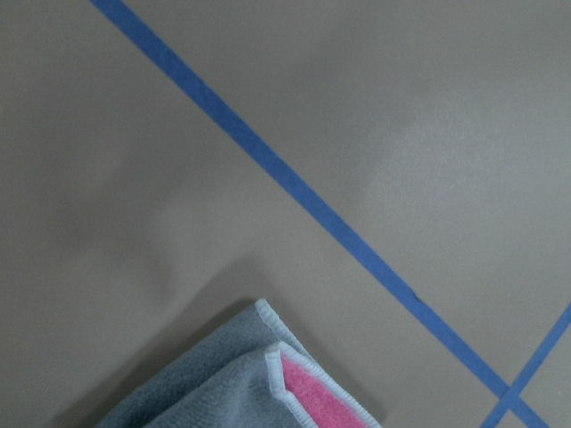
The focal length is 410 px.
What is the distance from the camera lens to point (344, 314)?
216 millimetres

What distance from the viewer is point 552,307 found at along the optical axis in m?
0.251

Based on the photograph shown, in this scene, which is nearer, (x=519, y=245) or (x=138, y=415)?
(x=138, y=415)

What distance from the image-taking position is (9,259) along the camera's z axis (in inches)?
6.87

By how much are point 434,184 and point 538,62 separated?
3.63 inches

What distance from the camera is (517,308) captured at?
244 mm

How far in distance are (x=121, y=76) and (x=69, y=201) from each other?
58mm

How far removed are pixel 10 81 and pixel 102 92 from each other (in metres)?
0.035

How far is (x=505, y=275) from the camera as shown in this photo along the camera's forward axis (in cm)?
24.0

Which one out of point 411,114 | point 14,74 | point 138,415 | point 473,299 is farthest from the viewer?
point 473,299

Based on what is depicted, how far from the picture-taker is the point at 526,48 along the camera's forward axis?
22.8 cm

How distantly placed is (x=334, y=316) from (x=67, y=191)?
139 millimetres

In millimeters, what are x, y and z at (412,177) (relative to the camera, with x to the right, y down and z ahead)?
(67, -20, 218)

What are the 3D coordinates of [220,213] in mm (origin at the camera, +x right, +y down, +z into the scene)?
(-30, -1, 195)

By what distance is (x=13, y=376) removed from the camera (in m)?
0.179

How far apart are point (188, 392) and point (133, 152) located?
11.5 cm

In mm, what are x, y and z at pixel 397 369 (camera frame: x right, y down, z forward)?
(61, 84, 227)

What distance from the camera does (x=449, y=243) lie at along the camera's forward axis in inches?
8.97

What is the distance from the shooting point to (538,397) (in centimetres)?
25.5

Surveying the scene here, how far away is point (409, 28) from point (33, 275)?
21.1cm

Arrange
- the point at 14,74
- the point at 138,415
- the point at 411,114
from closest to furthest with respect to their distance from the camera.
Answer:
the point at 14,74 < the point at 138,415 < the point at 411,114

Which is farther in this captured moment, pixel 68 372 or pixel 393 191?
pixel 393 191
